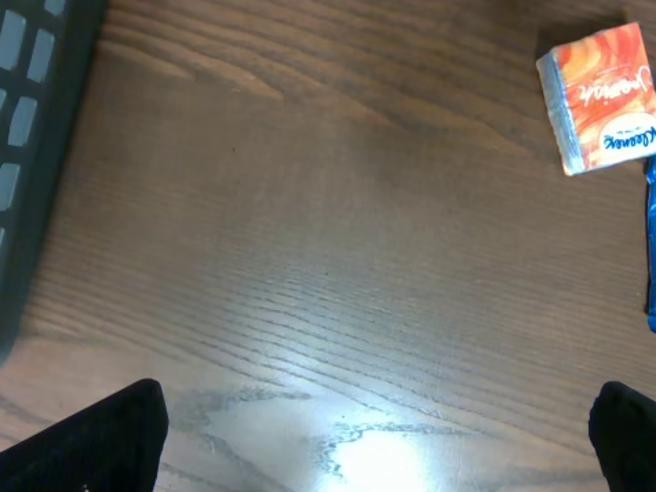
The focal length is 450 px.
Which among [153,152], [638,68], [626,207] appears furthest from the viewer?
[153,152]

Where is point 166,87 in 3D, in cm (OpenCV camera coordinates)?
(-10.3, -10.2, 30.1)

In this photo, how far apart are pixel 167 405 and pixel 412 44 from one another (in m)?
0.287

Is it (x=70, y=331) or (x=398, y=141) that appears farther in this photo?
(x=70, y=331)

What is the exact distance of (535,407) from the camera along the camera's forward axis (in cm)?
27.7

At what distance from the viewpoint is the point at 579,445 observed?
0.274m

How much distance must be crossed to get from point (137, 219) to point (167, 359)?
95 millimetres

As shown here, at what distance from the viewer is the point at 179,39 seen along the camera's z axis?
297 millimetres

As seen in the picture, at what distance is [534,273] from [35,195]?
0.318 meters

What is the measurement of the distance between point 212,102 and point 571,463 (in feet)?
1.087

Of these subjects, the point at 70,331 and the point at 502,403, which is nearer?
the point at 502,403

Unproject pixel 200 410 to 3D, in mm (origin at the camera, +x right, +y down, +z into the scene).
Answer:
(-85, 111, 311)

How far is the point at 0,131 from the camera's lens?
255 millimetres

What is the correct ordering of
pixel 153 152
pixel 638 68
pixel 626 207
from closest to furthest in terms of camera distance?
pixel 638 68 → pixel 626 207 → pixel 153 152

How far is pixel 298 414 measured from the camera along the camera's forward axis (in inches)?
11.84

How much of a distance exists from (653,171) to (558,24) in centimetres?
10.8

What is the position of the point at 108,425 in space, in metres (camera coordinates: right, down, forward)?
(-0.038, 0.031, 0.081)

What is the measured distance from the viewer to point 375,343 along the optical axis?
29.1 centimetres

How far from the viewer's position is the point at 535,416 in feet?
0.910

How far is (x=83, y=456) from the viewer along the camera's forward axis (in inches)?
2.97

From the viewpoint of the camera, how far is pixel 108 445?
0.081 metres

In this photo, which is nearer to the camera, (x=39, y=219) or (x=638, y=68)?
(x=638, y=68)
